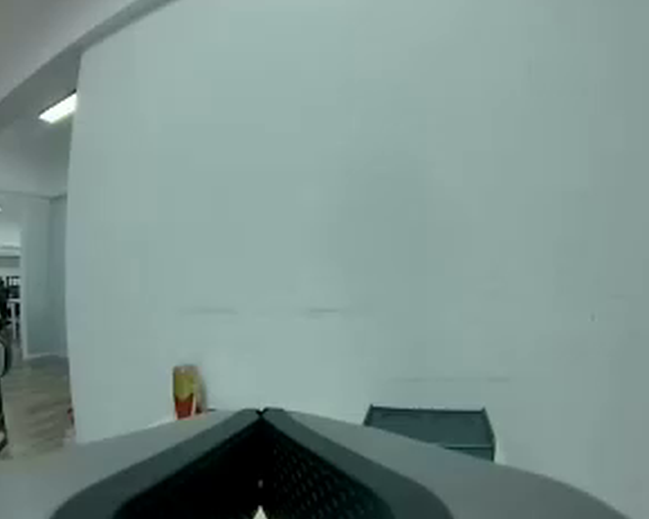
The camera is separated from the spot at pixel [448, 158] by 0.679 m.
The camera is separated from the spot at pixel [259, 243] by 0.802 m.
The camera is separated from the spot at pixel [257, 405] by 0.792 m.
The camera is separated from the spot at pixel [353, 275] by 0.734 m.
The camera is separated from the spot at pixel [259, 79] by 0.812 m.
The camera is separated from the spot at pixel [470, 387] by 0.653 m.
